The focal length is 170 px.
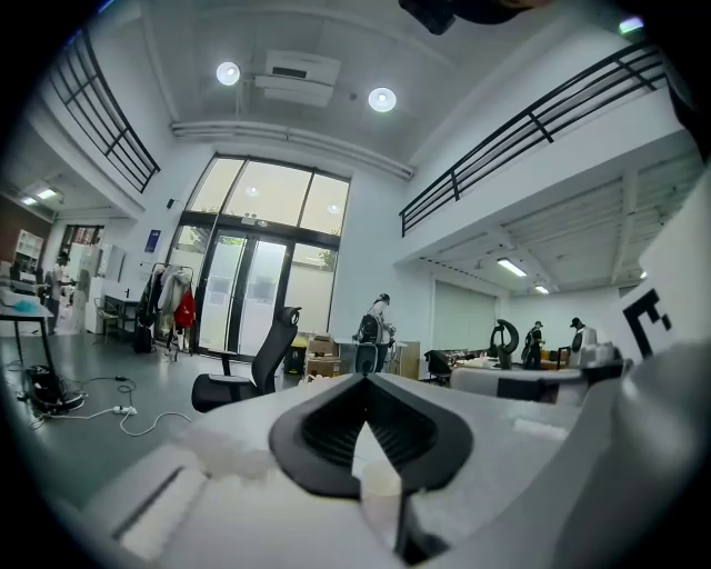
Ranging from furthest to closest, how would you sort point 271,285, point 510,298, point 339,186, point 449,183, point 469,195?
point 510,298 → point 339,186 → point 271,285 → point 449,183 → point 469,195

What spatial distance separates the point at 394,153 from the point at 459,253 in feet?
9.079

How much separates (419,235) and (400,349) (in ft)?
6.617

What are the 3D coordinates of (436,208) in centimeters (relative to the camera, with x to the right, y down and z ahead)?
(131.8, -137.1, 257.4)

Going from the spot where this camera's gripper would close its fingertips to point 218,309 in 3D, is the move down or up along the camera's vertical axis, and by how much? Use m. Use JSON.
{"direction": "down", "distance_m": 0.332}

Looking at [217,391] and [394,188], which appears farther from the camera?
[394,188]

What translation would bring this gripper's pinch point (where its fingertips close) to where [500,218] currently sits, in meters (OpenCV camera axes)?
(1.662, -0.880, 1.443)

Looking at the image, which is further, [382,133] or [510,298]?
[510,298]

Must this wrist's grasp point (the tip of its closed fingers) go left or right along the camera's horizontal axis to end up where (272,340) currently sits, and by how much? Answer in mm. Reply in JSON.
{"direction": "left", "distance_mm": 720}

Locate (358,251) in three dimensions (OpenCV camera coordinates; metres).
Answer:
(-0.016, -0.709, 3.214)

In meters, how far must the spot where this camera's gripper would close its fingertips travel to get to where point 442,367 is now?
3.584

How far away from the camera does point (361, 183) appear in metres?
3.436

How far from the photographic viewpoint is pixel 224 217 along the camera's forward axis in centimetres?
261.0

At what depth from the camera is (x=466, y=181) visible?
2.036m

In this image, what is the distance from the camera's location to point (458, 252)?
2.962m

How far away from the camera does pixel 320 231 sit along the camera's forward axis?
3215 millimetres

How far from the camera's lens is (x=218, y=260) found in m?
2.577

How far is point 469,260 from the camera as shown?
10.526ft

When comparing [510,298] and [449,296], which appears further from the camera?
[510,298]

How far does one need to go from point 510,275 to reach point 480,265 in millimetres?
1288

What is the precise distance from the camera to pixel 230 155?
2.725 m

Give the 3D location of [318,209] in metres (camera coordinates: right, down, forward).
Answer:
(-0.862, -1.666, 3.302)

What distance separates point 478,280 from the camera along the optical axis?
4.217 metres

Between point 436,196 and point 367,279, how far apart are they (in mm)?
2020

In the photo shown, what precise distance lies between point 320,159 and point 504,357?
4.362m

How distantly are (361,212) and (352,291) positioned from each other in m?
1.680

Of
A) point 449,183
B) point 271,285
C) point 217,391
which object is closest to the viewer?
point 217,391
